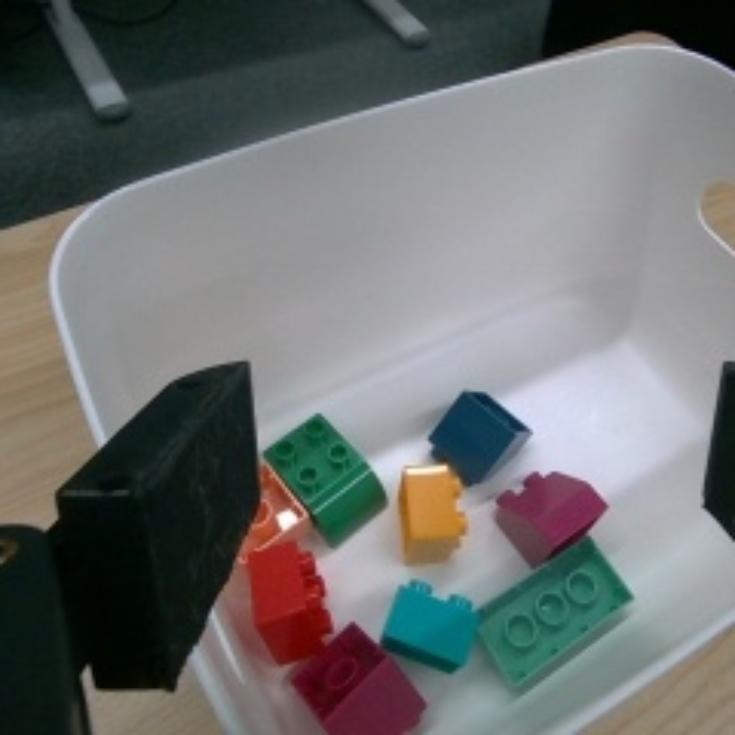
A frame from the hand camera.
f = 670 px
Prompt: Does a 0.9 centimeters opening suffice to grasp the small teal plastic building block seen at (430, 629) across its width?
Response: No.

Prompt: Does a 1.6 centimeters opening suffice to grasp the magenta brick seen at (546, 512) across its width?
Response: No.

Prompt: Need depth of the small teal plastic building block seen at (430, 629) from the camera. (in cm) Leave out the unit.
Response: 23.9

Prompt: Need the small teal plastic building block seen at (430, 629)'s length. (in cm) Leave out the unit.
Response: 3.2

